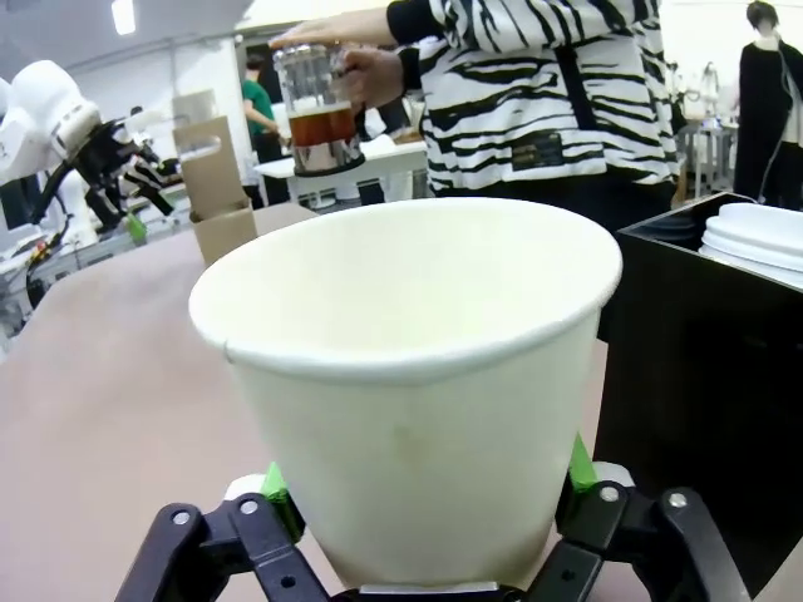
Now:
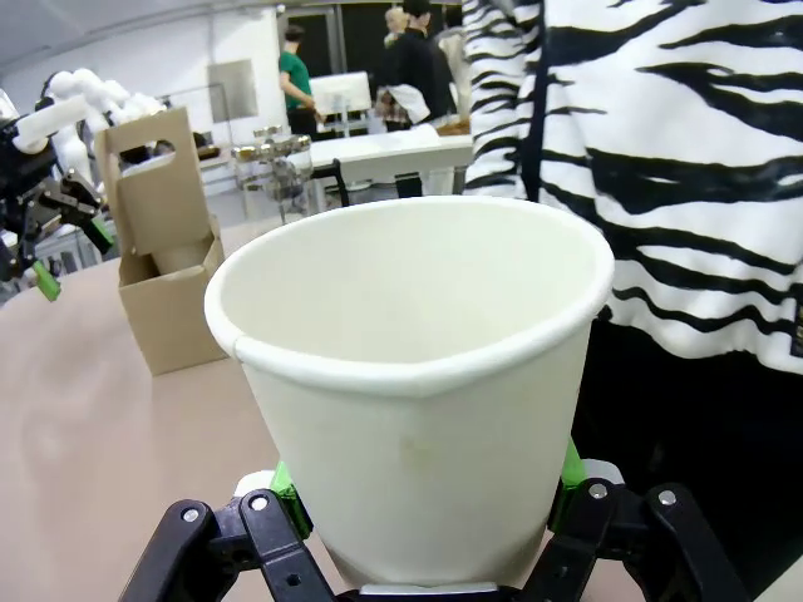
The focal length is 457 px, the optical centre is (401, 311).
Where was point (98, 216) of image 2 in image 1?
[160, 192]
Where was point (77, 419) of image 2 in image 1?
[161, 311]
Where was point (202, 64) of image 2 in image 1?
[167, 97]
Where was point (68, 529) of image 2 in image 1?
[175, 349]
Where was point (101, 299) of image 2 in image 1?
[146, 264]
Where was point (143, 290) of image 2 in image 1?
[210, 224]
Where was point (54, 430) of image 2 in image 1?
[144, 320]
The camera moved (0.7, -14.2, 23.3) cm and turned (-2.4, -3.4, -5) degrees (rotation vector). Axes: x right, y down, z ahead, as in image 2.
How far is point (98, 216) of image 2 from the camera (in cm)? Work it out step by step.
In image 1: (160, 192)
Lens distortion: too large to triangulate
Estimated depth ≈ 41.4 cm
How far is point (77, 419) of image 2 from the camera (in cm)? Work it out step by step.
In image 1: (161, 311)
Lens distortion: too large to triangulate
Estimated depth ≈ 32.0 cm
